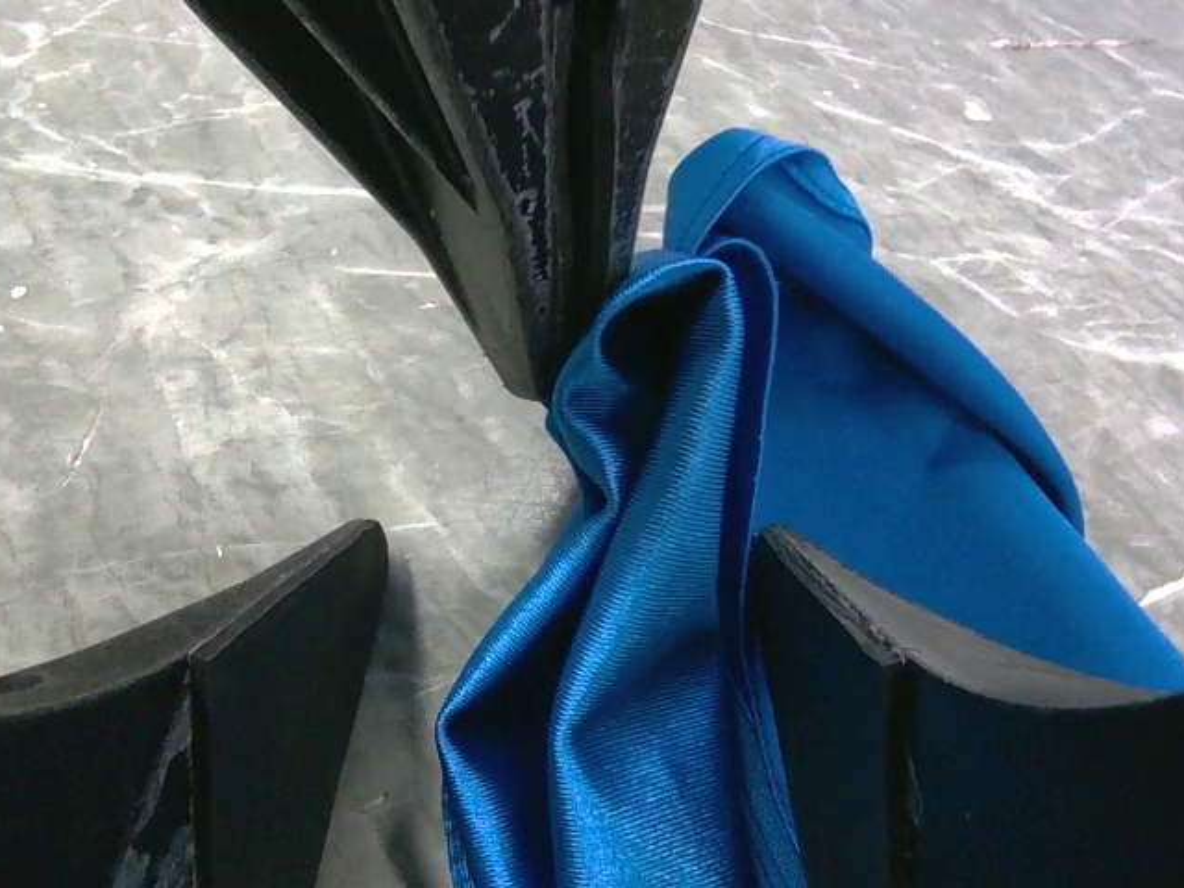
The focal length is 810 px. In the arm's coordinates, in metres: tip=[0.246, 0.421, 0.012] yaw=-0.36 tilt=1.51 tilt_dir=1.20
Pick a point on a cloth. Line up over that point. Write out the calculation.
Cloth: pixel (715, 424)
Where the gripper would land: (570, 541)
Error right in the picture ≈ 0.016 m
Error up in the picture ≈ -0.003 m
Picture right, in the arm's axes = (cos(yaw), sin(yaw)) = (cos(-0.36), sin(-0.36)) = (0.936, -0.352)
Picture up, in the arm's axes = (-sin(yaw), cos(yaw)) = (0.352, 0.936)
Move = error right × picture right + error up × picture up = 0.016 × (0.936, -0.352) + (-0.003) × (0.352, 0.936) = (0.014, -0.008) m
Target = tip + move = (0.246, 0.421) + (0.014, -0.008) = (0.260, 0.413) m
Distance to move = √(0.014² + (-0.008)²) = 0.016 m
Already lined up (within 0.02 m)? 0.016 < 0.02, so yes
